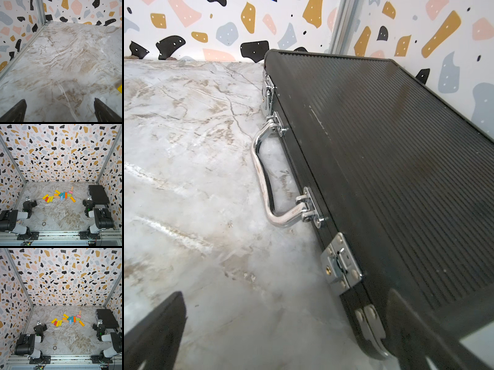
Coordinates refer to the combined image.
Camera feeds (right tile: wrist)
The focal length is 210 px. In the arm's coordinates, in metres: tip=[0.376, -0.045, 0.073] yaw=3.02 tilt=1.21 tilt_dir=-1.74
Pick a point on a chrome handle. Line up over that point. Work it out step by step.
Chrome handle: at (264, 179)
Spot straight below the gripper: (277, 329)
Error right in the image ≈ -0.019 m
Error up in the image ≈ 0.115 m
Image right, in the arm's axes = (cos(yaw), sin(yaw)) = (cos(3.02), sin(3.02)) = (-0.993, 0.121)
Image up, in the arm's axes = (-sin(yaw), cos(yaw)) = (-0.121, -0.993)
Move = error right * image right + error up * image up = -0.019 * (-0.993, 0.121) + 0.115 * (-0.121, -0.993) = (0.005, -0.116) m
Target = tip + move = (0.376, -0.045) + (0.005, -0.116) = (0.381, -0.161) m
Length of the move = sqrt(0.005^2 + (-0.116)^2) = 0.116 m
Lined up to begin with (within 0.02 m)? 0.116 >= 0.02, so no
